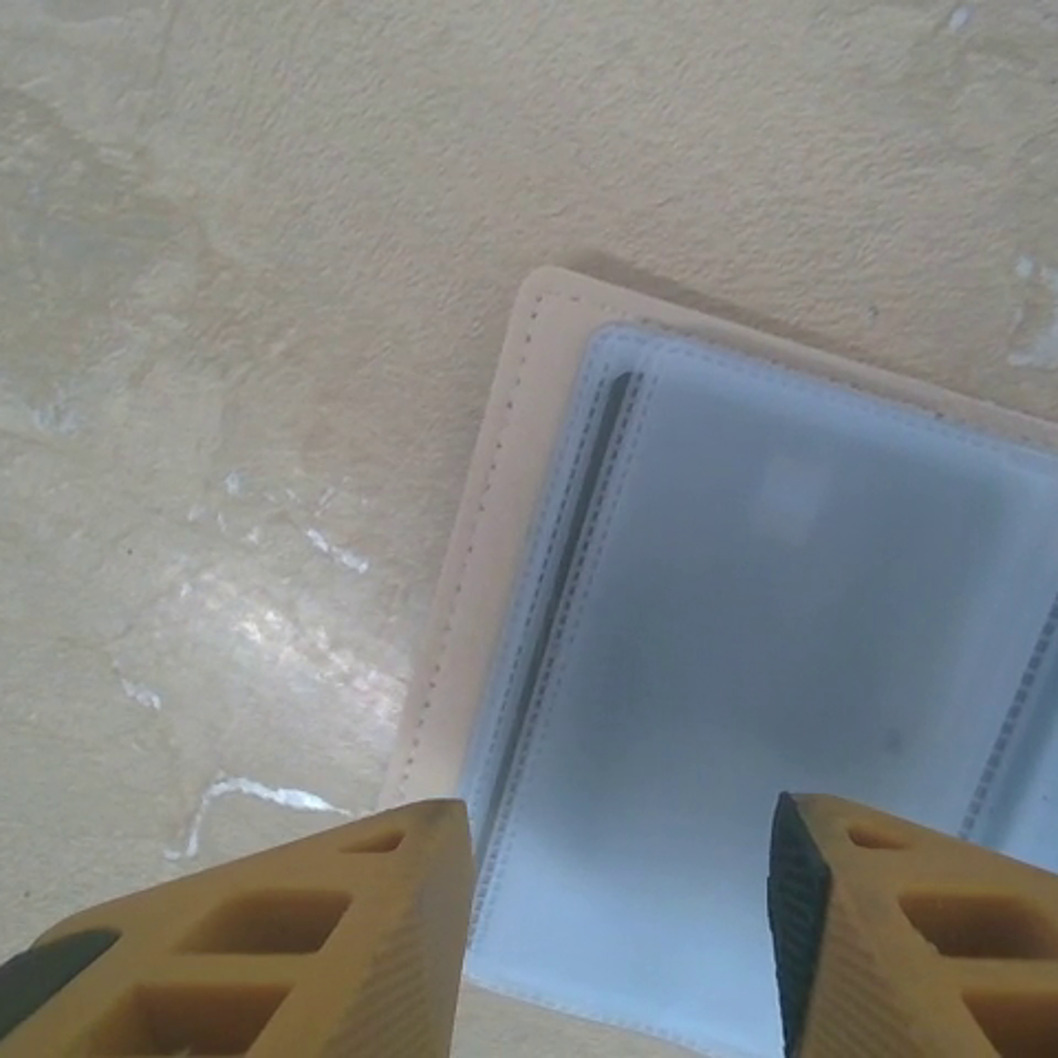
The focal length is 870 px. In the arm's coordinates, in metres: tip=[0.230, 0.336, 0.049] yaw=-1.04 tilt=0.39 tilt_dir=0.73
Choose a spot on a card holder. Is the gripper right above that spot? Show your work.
Card holder: pixel (803, 596)
Spot straight below the gripper: (645, 739)
Gap right in the picture ≈ 0.022 m
Gap up in the picture ≈ 0.022 m
Picture right, in the arm's axes = (cos(yaw), sin(yaw)) = (cos(-1.04), sin(-1.04)) = (0.506, -0.862)
Picture up, in the arm's axes = (-sin(yaw), cos(yaw)) = (0.862, 0.506)
Move = gap right * picture right + gap up * picture up = 0.022 * (0.506, -0.862) + 0.022 * (0.862, 0.506) = (0.030, -0.008) m
Target = tip + move = (0.230, 0.336) + (0.030, -0.008) = (0.260, 0.328) m
Distance to move = sqrt(0.030^2 + (-0.008)^2) = 0.031 m
Lined up (within 0.02 m)? 0.031 >= 0.02, so no
